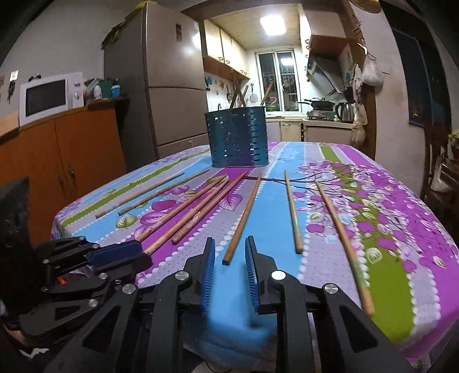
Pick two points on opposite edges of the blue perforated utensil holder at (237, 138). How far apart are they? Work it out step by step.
Actual size ≈ 14.2 cm
Edges: (208, 140), (267, 135)
Size in the image = √((267 − 208)² + (140 − 135)²) = 59 px
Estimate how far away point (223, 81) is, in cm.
272.5
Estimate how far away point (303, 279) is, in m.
0.11
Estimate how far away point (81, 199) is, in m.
0.37
